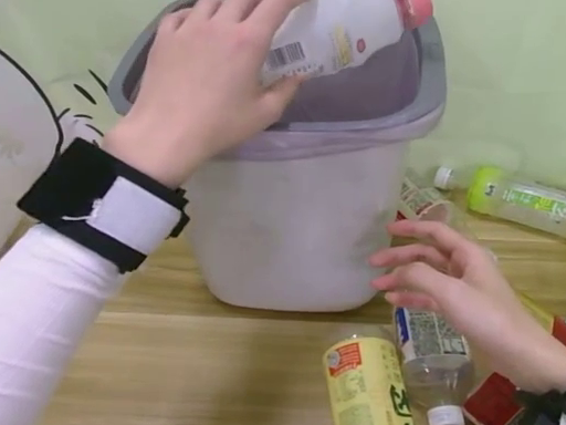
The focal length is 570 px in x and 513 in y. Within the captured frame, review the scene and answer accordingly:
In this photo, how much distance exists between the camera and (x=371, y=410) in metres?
0.470

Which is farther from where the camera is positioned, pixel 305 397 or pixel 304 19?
pixel 305 397

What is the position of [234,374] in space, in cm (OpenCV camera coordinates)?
(-4.6, 17.4, 57.7)

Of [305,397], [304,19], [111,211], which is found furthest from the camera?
[305,397]

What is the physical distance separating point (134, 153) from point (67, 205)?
0.146 feet

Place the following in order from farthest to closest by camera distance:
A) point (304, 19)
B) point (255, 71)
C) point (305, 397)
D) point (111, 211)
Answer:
point (305, 397), point (304, 19), point (255, 71), point (111, 211)

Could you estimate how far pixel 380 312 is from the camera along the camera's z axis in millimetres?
619

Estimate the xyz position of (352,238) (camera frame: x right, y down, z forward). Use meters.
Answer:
(0.061, 0.025, 0.498)

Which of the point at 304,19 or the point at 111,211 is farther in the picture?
the point at 304,19

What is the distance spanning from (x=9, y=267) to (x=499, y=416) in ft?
1.287

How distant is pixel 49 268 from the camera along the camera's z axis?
0.973 feet

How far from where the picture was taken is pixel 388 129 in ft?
1.266

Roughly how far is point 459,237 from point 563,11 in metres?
0.311

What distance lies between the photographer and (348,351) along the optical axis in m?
0.516

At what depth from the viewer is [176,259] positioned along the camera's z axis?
2.222 ft

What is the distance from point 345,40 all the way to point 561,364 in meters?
0.278

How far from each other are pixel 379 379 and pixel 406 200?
25.8 cm

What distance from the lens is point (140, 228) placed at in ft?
1.007

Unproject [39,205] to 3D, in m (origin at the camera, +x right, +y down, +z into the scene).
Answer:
(-0.122, -0.005, 0.307)

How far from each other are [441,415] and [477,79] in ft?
1.271

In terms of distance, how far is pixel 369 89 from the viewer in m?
0.638

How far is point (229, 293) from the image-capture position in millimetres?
596
